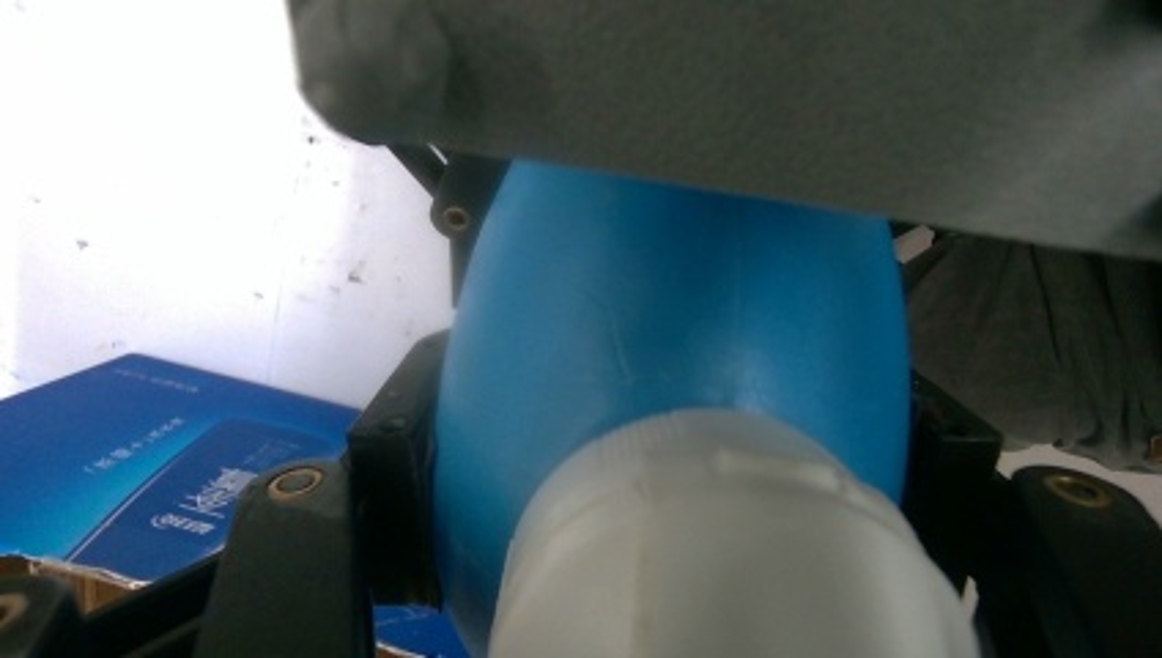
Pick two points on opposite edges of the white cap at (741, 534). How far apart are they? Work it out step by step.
Actual size ≈ 3.6 cm
Edges: (516, 534), (911, 534)
Size in the image = 911 − 516 = 395 px
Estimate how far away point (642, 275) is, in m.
0.07
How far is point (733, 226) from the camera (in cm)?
6.7
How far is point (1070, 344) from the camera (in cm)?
40.6
